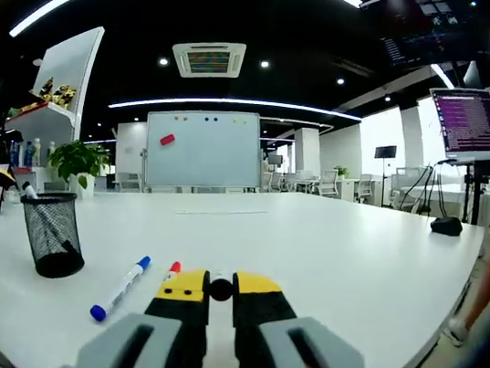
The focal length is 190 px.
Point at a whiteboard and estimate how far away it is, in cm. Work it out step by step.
Position in the image: (203, 149)
Edges: (141, 151), (261, 151)
Size in pixels = 261 − 141 = 120 px
Physical size ≈ 93.1 cm
Depth = focal length × physical size ÷ size in pixels = 190 × 93.1 ÷ 120 = 147.4 cm
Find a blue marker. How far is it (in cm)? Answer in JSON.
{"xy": [120, 289], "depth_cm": 14.5}
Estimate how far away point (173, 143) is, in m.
1.410
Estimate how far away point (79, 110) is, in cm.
100.2
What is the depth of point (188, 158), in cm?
142.5
